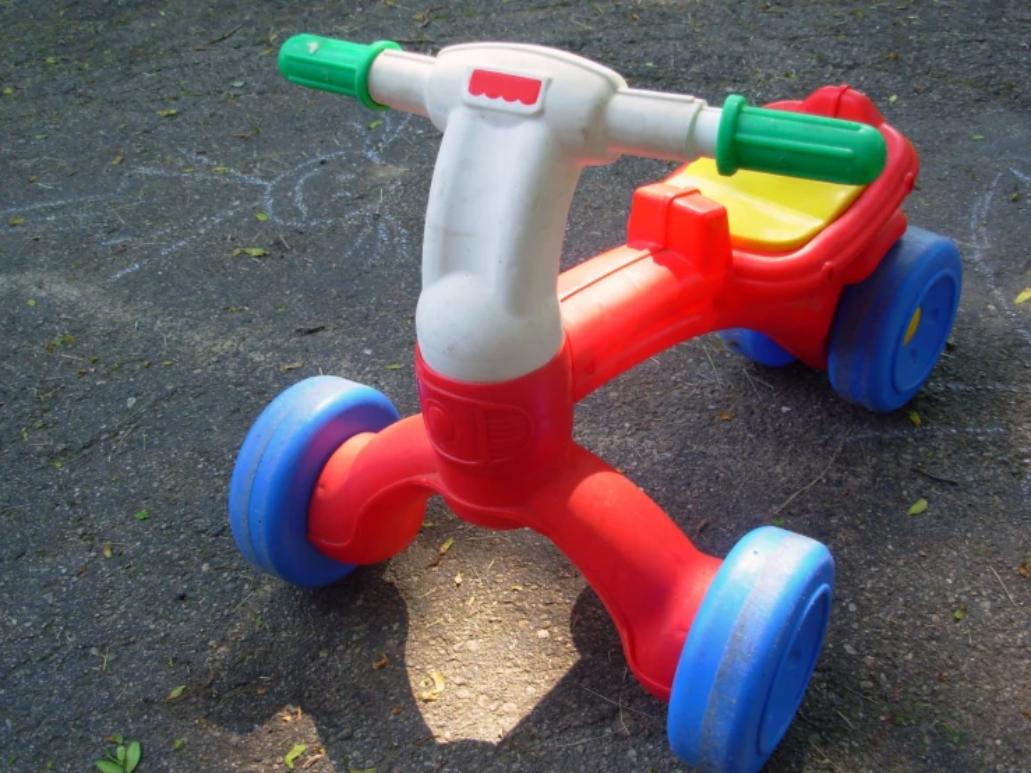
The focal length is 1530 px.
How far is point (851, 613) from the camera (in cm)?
109.7
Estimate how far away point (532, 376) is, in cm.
92.8
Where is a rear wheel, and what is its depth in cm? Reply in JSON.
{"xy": [896, 323], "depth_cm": 117.7}
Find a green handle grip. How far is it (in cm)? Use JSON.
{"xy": [797, 145], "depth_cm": 83.8}
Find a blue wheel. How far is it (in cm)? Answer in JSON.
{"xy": [296, 473], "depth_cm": 107.9}
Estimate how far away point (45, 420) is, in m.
1.338
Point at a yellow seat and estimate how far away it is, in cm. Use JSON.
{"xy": [769, 205], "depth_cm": 113.7}
